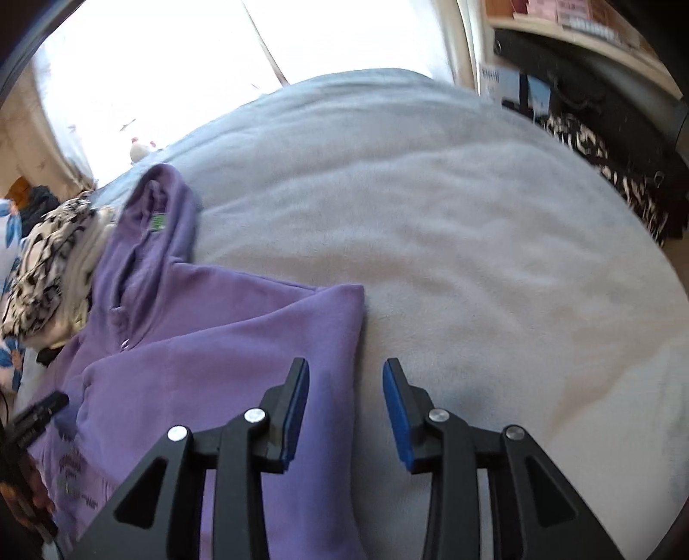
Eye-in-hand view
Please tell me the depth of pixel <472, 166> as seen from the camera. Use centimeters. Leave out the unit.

27.1

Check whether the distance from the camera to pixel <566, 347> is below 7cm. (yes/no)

no

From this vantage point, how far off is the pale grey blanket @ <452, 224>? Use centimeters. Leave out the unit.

22.6

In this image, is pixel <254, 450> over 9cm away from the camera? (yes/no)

no

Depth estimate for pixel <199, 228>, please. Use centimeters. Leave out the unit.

30.5

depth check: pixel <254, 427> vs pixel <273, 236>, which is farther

pixel <273, 236>

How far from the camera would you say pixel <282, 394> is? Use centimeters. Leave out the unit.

9.1

